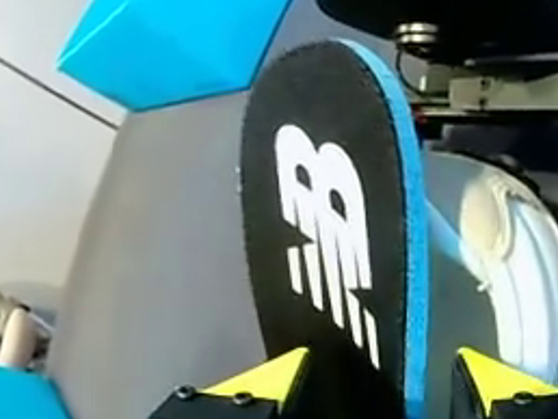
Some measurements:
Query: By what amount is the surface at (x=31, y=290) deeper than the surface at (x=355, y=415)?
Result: 54.6 in
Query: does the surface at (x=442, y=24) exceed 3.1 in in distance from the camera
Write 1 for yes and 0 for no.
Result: 1
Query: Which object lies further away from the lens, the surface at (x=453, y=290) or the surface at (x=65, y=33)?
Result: the surface at (x=65, y=33)
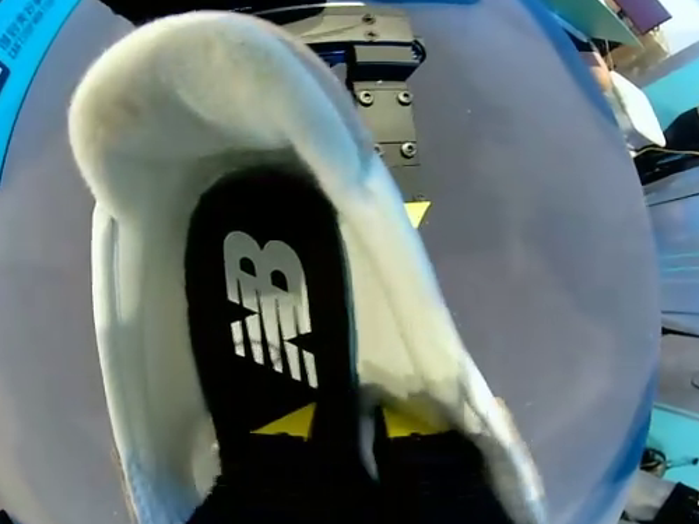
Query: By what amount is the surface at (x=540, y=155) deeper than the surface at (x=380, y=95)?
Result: 3.1 in
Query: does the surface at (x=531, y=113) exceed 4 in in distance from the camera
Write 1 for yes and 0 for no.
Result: 1
